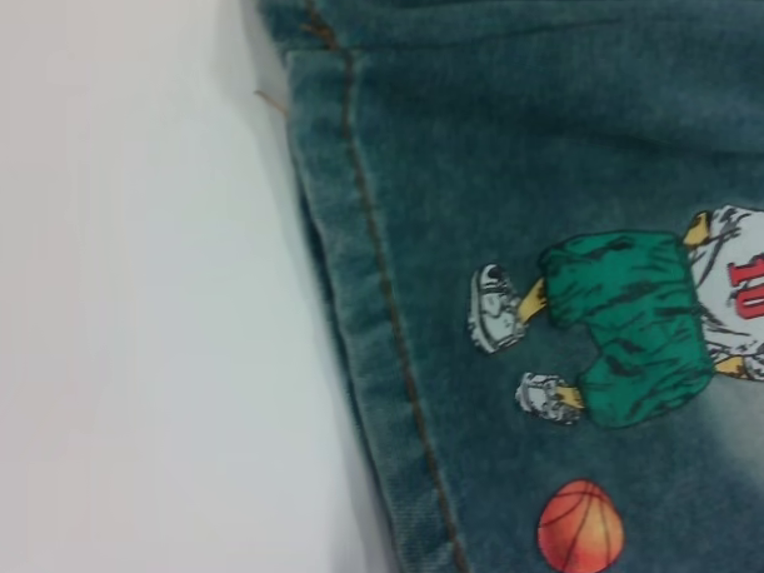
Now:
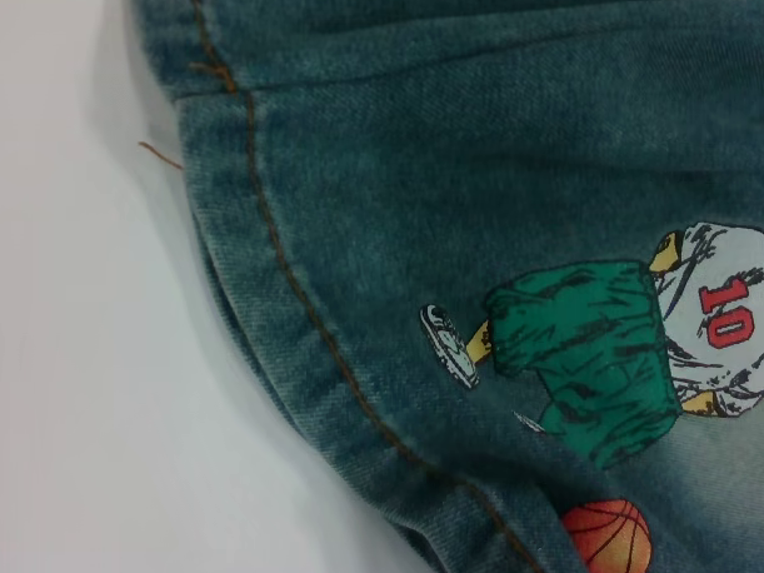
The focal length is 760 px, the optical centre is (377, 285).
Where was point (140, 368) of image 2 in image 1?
[246, 286]
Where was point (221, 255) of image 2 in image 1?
[314, 189]
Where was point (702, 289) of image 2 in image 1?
[730, 265]
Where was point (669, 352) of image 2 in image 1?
[702, 317]
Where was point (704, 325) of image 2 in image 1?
[733, 297]
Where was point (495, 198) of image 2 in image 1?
[549, 165]
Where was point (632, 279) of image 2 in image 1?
[668, 249]
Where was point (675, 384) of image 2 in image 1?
[709, 347]
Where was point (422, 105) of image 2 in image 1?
[492, 72]
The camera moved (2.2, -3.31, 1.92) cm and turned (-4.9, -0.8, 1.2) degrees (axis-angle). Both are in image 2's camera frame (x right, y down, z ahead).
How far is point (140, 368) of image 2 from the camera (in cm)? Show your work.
Same point in image 1: (246, 286)
Lens distortion: small
With the camera's turn undone = (246, 286) rotated by (4.9, 0.8, -1.2) degrees = (256, 224)
Shift in y = 224 − 368 = -144 px
Pixels from centre = 224 − 285 = -61 px
Depth = (focal length × move down − pixels from centre × move ahead) / shift = (760 × (-3.31) − (-61) × 1.92) / (-144) = (-2515.6 − (-117.12)) / (-144) = -2398.48 / (-144) = 16.7 cm
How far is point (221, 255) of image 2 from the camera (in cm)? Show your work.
Same point in image 1: (314, 189)
Lens distortion: small
With the camera's turn undone = (314, 189) rotated by (4.9, 0.8, -1.2) degrees = (321, 123)
Shift in y = 123 − 255 = -132 px
Pixels from centre = 123 − 285 = -162 px
Depth = (focal length × move down − pixels from centre × move ahead) / shift = (760 × (-3.31) − (-162) × 1.92) / (-132) = (-2515.6 − (-311.04)) / (-132) = -2204.56 / (-132) = 16.7 cm
